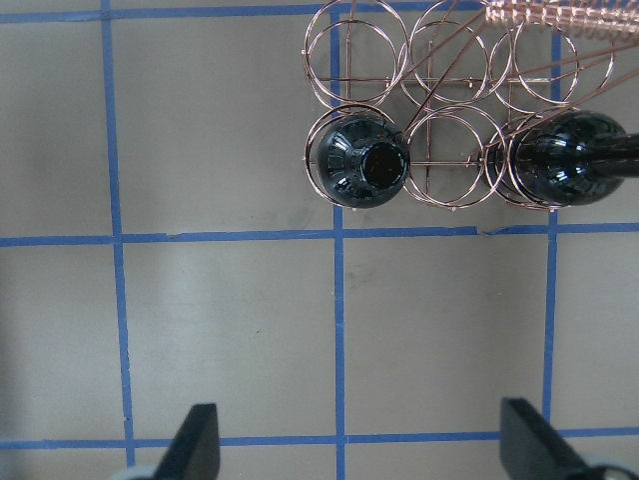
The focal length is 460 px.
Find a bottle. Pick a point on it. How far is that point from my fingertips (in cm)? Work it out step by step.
Where the fingertips would meet: at (356, 410), depth ~ 16.0 cm
Bottle: at (362, 149), depth ~ 25.4 cm
Forward = object depth - fingertip depth = 25.4 - 16.0 = 9.4 cm
Right of the fingertips ~ 1.0 cm
Down from the fingertips ~ -10.8 cm
Straight-line distance = sqrt(forward**2 + right**2 + down**2) = sqrt(9.4**2 + 1.0**2 + (-10.8)**2) = 14.4 cm
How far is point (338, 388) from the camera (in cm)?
52.3
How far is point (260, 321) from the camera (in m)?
0.515
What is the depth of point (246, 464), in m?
0.532
